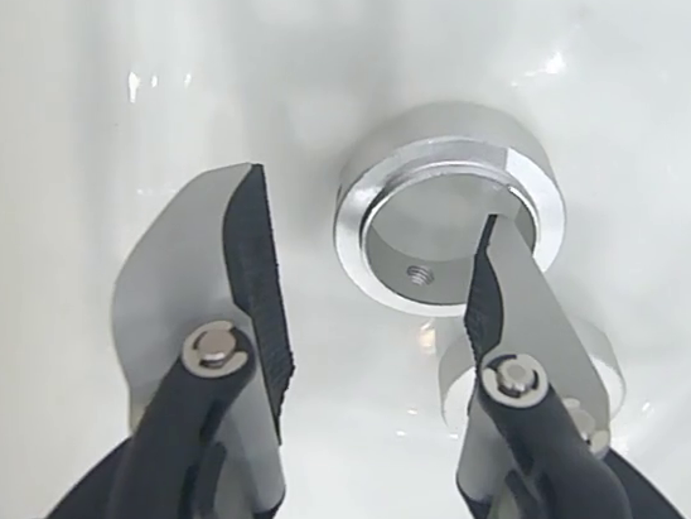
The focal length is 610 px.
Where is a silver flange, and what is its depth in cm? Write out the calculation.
Pixel: (419, 188)
Endpoints: (341, 260), (544, 155)
Size in pixels = sqrt((544 - 341)**2 + (260 - 155)**2) = 229 px
Real size ~ 4.9 cm
Depth = focal length * real size / size in pixels = 610 * 4.9 / 229 = 13.1 cm
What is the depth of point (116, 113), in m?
0.126
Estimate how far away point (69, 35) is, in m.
0.115
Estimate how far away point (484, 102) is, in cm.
12.5
